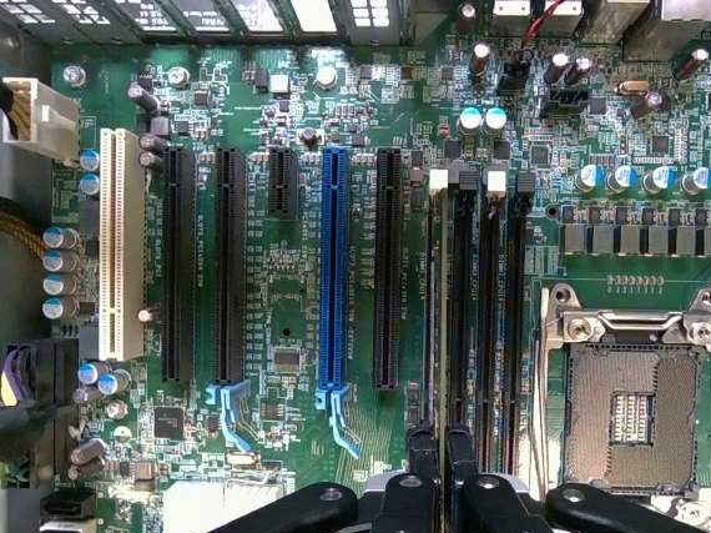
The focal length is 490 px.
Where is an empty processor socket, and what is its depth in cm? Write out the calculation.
Pixel: (629, 407)
Endpoints: (635, 493), (641, 346)
Size in pixels = √((641 - 635)² + (493 - 346)²) = 147 px
True size ≈ 5.7 cm
Depth = focal length × true size / size in pixels = 490 × 5.7 / 147 = 19.0 cm
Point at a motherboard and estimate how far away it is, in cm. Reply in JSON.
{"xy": [287, 311], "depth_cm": 19.4}
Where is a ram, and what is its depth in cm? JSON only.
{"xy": [438, 311], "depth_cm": 19.0}
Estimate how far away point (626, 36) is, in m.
0.18
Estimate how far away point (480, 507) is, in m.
0.10
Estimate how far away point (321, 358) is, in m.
0.19
